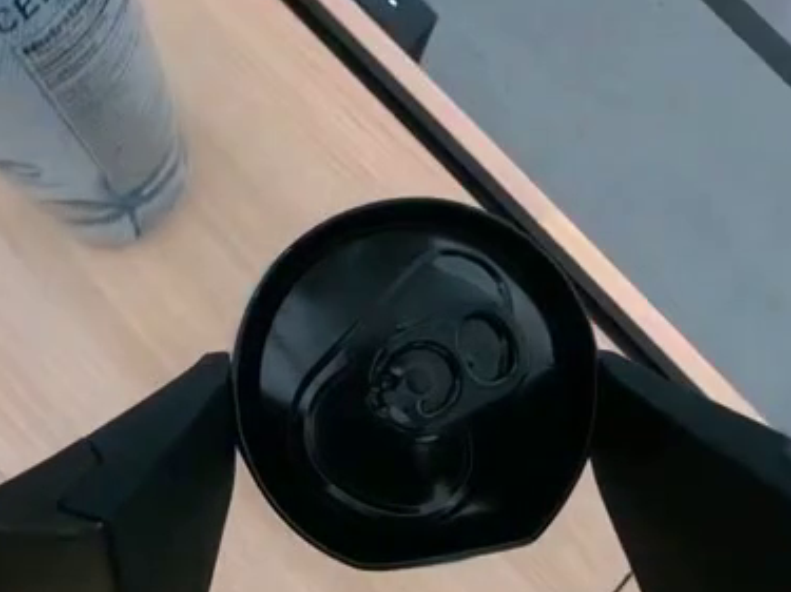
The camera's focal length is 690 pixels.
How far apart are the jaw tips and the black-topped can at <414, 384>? The gap is 10 millimeters.
